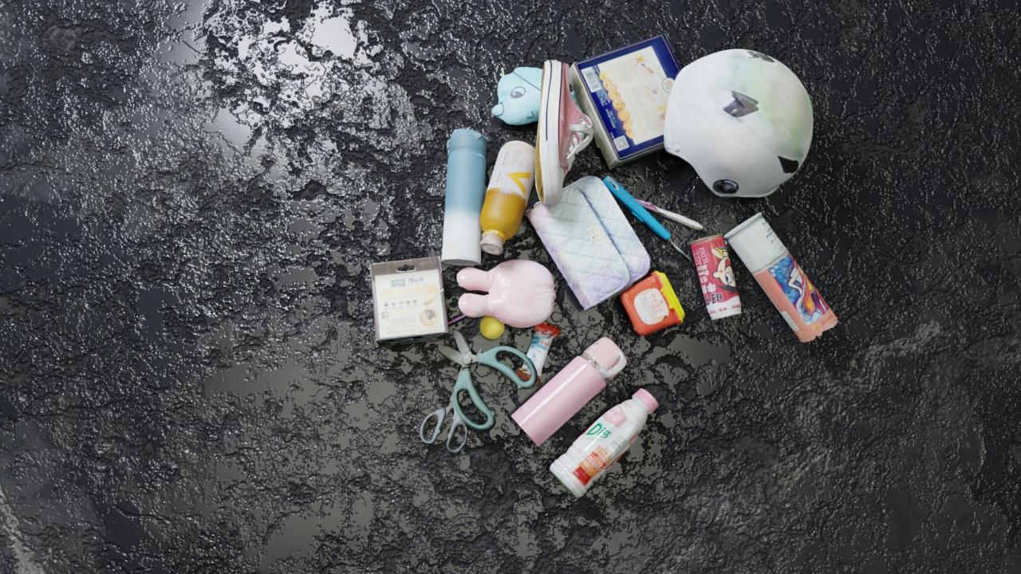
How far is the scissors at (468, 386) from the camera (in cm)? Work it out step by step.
Opposite edges: (438, 346), (535, 383)
Actual size parallel to the image plane ≈ 16.4 cm
Apparent size = √((535 - 438)² + (383 - 346)²) = 104 px
Focal length ≈ 730 px
Depth = focal length × actual size / apparent size = 730 × 16.4 / 104 = 115.1 cm
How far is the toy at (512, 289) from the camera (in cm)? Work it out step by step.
Opposite edges: (459, 298), (555, 298)
Actual size parallel to the image plane ≈ 15.3 cm
Apparent size = 555 - 459 = 96 px
Depth = focal length × actual size / apparent size = 730 × 15.3 / 96 = 116.3 cm
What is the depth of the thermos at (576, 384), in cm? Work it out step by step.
Opposite edges: (524, 431), (618, 346)
Actual size parallel to the image plane ≈ 19.9 cm
Apparent size = √((618 - 524)² + (431 - 346)²) = 127 px
Depth = focal length × actual size / apparent size = 730 × 19.9 / 127 = 114.4 cm
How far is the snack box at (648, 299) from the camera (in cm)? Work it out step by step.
Opposite edges: (652, 272), (677, 324)
Actual size parallel to the image plane ≈ 9.3 cm
Apparent size = √((677 - 652)² + (324 - 272)²) = 58 px
Depth = focal length × actual size / apparent size = 730 × 9.3 / 58 = 117.1 cm
